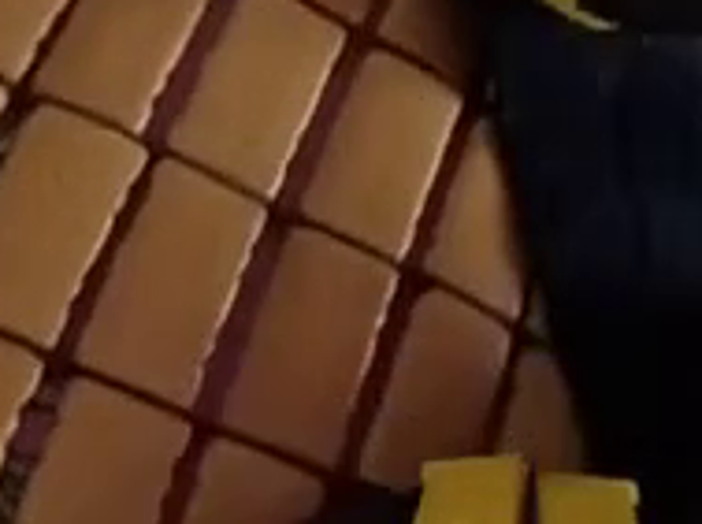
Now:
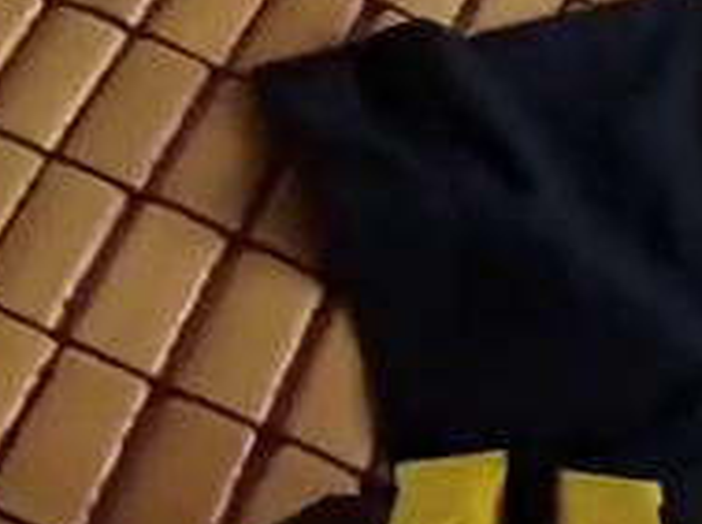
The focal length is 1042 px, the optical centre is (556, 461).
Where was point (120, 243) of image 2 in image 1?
[218, 28]
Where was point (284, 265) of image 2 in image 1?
[416, 71]
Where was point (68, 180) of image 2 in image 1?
out of view
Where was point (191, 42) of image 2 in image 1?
out of view
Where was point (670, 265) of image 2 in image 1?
out of view
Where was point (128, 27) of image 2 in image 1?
out of view
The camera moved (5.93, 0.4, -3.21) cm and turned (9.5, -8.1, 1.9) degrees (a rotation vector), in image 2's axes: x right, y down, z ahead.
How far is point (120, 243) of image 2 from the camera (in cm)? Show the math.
Same point in image 1: (218, 28)
Lens distortion: too large to triangulate
Depth ≈ 21.0 cm
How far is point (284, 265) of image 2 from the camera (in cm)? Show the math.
Same point in image 1: (416, 71)
Lens distortion: too large to triangulate
Depth ≈ 22.3 cm
